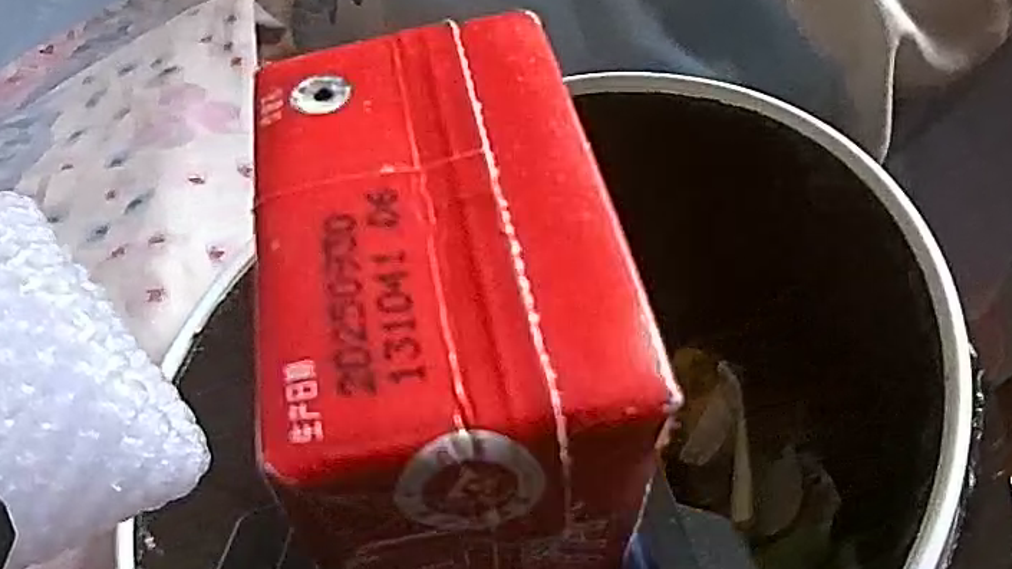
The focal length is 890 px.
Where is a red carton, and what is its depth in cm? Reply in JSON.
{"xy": [471, 392], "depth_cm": 6.3}
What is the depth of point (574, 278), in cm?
6.9
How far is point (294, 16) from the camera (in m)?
0.535
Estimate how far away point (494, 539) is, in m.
0.075
